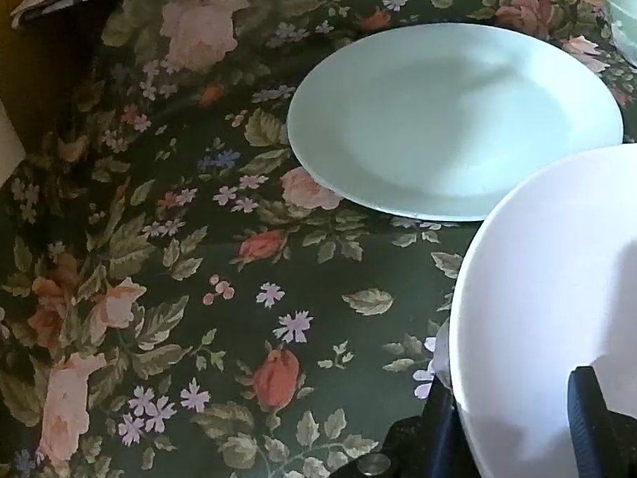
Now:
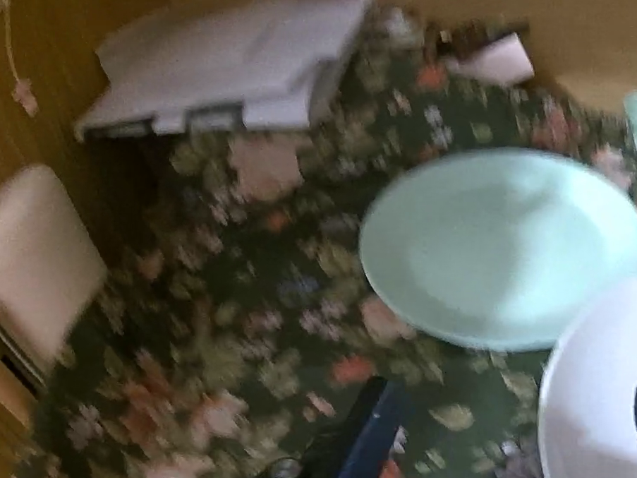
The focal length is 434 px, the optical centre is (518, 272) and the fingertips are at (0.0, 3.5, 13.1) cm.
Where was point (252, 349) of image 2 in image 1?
[160, 228]
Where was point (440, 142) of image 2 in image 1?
[393, 8]
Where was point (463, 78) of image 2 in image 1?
out of view
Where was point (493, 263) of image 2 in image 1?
[438, 135]
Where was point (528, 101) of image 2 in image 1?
out of view
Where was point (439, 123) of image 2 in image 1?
out of view
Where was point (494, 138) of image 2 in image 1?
[455, 7]
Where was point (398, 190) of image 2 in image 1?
[341, 59]
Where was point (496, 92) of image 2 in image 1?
out of view
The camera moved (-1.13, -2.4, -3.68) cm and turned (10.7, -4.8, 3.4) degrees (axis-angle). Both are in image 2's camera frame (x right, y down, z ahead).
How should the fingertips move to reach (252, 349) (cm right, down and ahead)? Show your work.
Match in image 1: (160, 228)
Lens distortion: too large to triangulate
Depth by eye ≈ 20.8 cm
Right of the camera ≈ -15.0 cm
Down from the camera ≈ 4.3 cm
Offset = (right, down, depth) - fingertips = (-15.0, 4.3, 20.8) - (0.0, 3.5, 13.1) = (-15.0, 0.8, 7.7) cm
Between the fingers? no
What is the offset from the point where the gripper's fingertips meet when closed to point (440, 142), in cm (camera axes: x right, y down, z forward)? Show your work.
Match in image 1: (393, 8)
Lens distortion: too large to triangulate
Depth by eye ≈ 30.2 cm
Right of the camera ≈ -5.6 cm
Down from the camera ≈ -9.4 cm
Offset = (right, down, depth) - fingertips = (-5.6, -9.4, 30.2) - (0.0, 3.5, 13.1) = (-5.6, -12.9, 17.1) cm
Between the fingers? no
